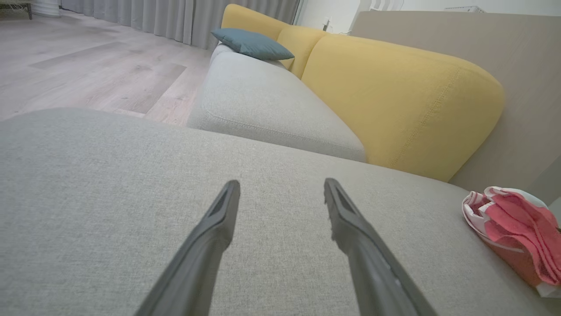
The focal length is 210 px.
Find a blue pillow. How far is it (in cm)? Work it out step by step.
Location: (252, 44)
Edge pixels: (212, 31), (294, 57)
Span in the image = √((294 − 212)² + (57 − 31)²) = 86 px
Actual span ≈ 65.9 cm
Depth = focal length × actual span ÷ span in the image = 210 × 65.9 ÷ 86 = 160.9 cm
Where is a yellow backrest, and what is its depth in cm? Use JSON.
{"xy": [417, 101], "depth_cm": 62.1}
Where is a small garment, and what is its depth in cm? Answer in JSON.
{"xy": [511, 220], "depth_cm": 30.2}
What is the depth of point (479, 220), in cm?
34.9
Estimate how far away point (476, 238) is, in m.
0.349
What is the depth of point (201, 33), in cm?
312.2
